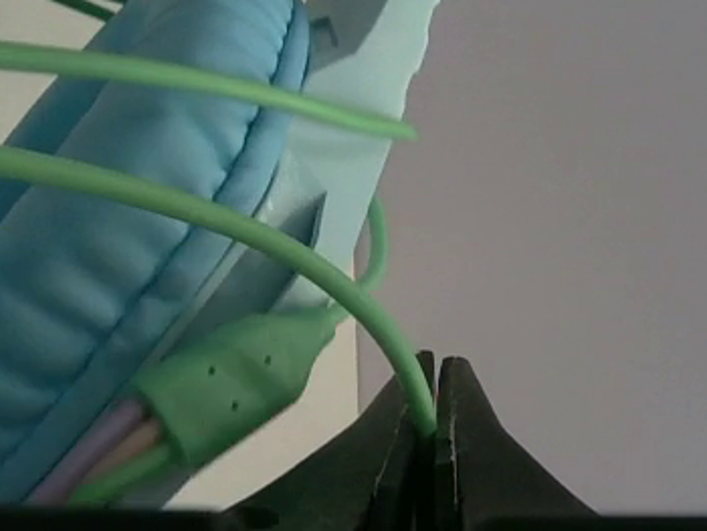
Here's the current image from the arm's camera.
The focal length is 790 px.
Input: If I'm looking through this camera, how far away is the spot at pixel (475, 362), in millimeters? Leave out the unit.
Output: 662
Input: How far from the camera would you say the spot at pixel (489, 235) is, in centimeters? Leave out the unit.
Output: 62.0
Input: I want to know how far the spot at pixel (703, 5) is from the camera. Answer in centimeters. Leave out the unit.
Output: 48.6
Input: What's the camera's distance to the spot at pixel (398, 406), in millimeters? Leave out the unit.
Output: 110
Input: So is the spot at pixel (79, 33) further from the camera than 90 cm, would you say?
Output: no
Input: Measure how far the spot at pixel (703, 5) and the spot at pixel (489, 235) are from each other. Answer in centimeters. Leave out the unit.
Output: 23.0
